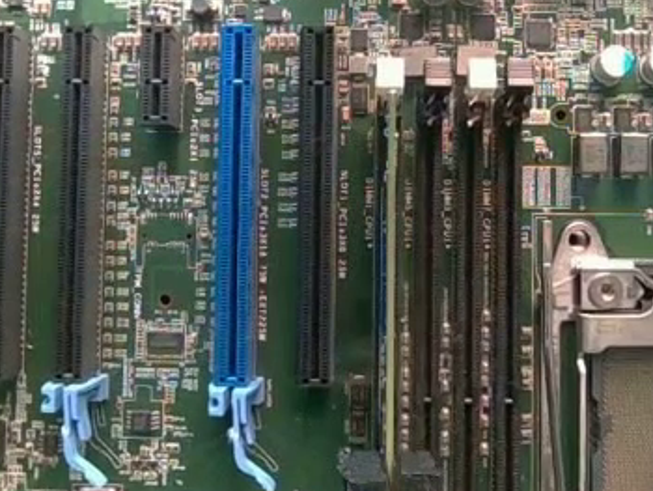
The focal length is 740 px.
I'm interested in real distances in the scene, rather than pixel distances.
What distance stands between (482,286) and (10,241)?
12.1cm

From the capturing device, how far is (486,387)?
18.9cm

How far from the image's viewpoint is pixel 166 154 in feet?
0.641

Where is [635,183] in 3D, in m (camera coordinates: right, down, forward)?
(0.081, -0.016, 0.188)

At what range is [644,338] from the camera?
0.180 metres

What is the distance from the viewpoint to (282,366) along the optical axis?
0.638ft

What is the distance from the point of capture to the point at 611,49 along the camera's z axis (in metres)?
0.180

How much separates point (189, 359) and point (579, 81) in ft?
0.412

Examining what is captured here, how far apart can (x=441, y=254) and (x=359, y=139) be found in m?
0.037

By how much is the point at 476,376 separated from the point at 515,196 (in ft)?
0.154

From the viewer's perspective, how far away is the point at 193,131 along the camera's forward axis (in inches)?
7.67

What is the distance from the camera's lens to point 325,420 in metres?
0.194

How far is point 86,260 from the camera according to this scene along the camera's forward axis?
190 mm

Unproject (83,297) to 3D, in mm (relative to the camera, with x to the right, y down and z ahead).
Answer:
(-61, 13, 189)

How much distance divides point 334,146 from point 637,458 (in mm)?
110

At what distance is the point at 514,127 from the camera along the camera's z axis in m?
0.186

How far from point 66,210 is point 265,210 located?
0.051 meters

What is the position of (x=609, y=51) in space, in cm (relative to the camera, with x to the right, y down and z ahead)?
(7.2, -4.9, 18.1)
